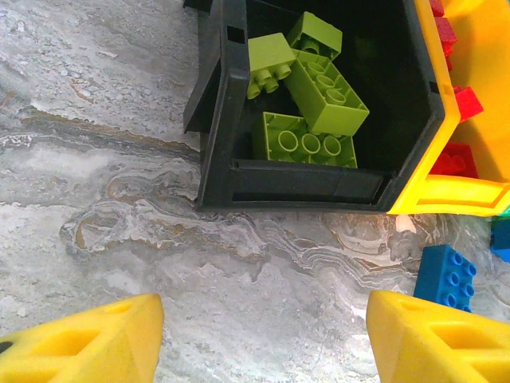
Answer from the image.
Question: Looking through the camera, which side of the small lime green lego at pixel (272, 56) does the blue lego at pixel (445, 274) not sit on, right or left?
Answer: left

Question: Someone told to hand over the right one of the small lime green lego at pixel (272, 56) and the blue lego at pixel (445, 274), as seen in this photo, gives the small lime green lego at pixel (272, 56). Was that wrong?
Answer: yes

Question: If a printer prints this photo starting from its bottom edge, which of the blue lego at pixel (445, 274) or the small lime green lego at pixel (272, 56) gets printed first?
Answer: the blue lego

